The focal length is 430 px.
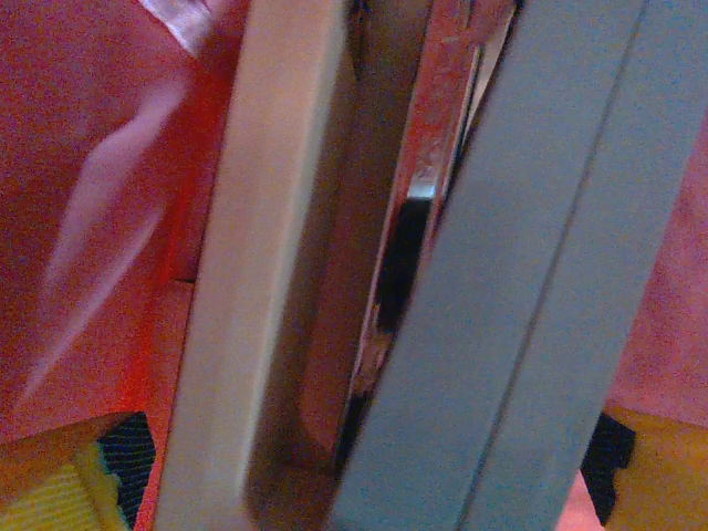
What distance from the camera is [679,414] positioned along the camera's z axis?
0.125 m

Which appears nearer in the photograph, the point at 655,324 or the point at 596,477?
the point at 596,477

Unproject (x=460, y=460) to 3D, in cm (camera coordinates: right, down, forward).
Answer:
(1.6, 3.1, 6.7)

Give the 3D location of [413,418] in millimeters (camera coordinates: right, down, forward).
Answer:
(9, 24, 68)

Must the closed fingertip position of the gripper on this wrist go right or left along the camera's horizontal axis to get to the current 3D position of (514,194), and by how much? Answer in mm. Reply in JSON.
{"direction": "right", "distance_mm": 23}

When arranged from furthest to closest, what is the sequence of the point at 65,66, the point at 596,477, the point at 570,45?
the point at 65,66 → the point at 596,477 → the point at 570,45

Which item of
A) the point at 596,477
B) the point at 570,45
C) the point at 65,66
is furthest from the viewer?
the point at 65,66

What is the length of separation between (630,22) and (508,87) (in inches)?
0.74

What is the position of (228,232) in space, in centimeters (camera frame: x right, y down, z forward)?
(-2.2, -0.5, 7.3)

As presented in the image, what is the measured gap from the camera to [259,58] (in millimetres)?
72

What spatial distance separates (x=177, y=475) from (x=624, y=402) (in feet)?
0.417

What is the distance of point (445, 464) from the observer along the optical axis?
0.068 meters

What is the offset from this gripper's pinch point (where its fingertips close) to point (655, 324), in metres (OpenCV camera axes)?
(0.089, -0.018, 0.036)

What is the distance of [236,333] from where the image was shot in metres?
0.074

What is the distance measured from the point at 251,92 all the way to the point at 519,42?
0.043m

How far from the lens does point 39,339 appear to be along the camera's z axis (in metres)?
0.129

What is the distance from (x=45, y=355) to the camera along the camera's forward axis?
131mm

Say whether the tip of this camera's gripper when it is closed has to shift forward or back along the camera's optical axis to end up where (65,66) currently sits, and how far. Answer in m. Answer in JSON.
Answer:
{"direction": "forward", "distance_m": 0.030}

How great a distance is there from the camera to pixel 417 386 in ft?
0.223

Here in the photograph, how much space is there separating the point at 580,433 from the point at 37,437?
93 millimetres

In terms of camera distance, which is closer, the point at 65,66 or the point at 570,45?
the point at 570,45

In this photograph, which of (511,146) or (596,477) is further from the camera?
(596,477)

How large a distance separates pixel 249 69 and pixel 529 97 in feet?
0.148

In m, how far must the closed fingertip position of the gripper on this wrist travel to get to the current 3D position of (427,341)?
0.036

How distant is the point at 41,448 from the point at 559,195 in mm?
95

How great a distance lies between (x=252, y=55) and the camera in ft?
0.235

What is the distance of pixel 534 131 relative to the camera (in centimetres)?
6.5
